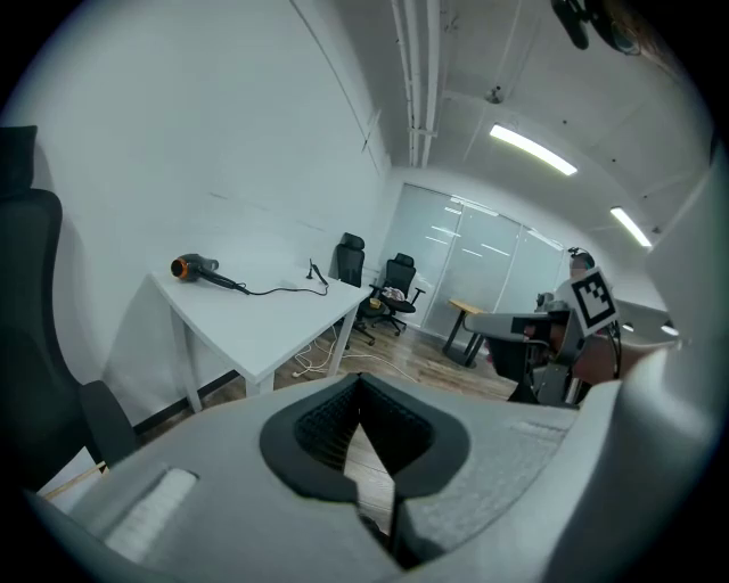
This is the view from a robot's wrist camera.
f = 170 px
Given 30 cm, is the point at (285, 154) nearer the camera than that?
No
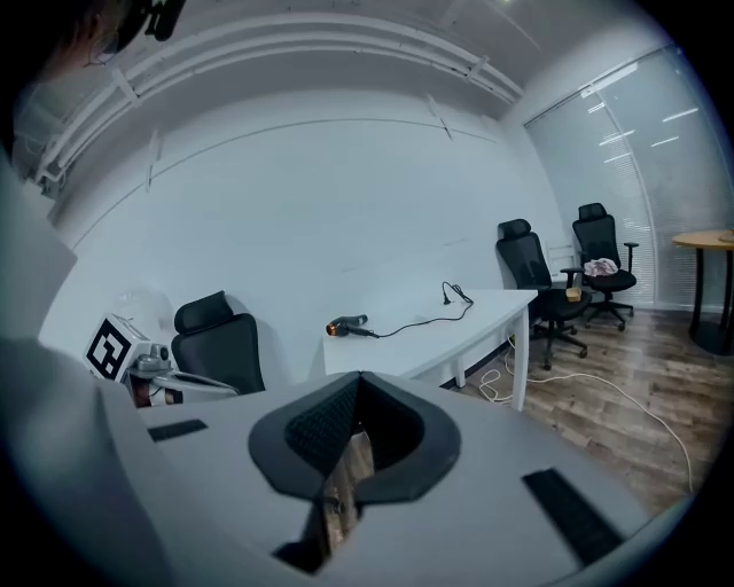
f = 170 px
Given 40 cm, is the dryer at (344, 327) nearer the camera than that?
No
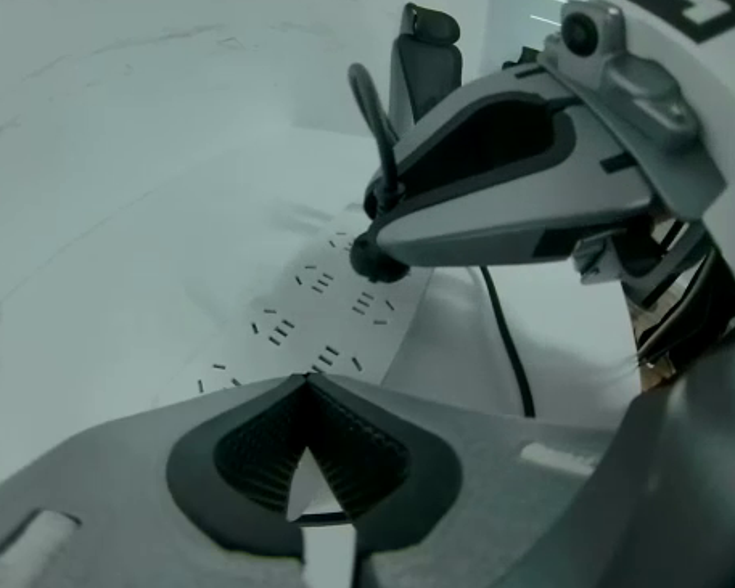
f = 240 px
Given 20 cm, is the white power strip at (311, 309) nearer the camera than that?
Yes
